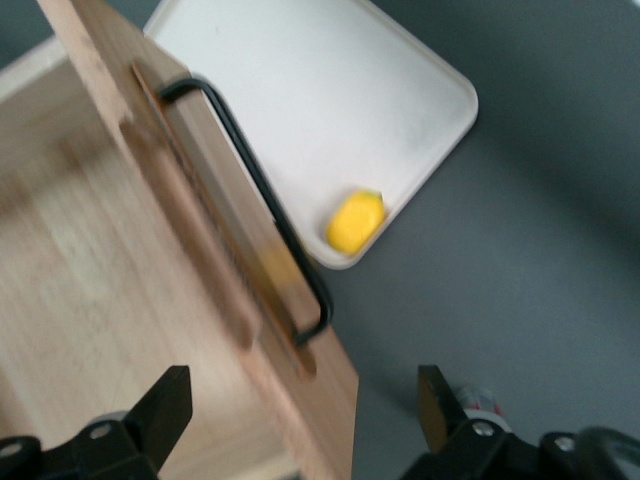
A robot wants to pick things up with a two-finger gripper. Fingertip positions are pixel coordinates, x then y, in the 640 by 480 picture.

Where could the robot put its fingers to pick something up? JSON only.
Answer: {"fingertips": [[333, 203], [380, 238]]}

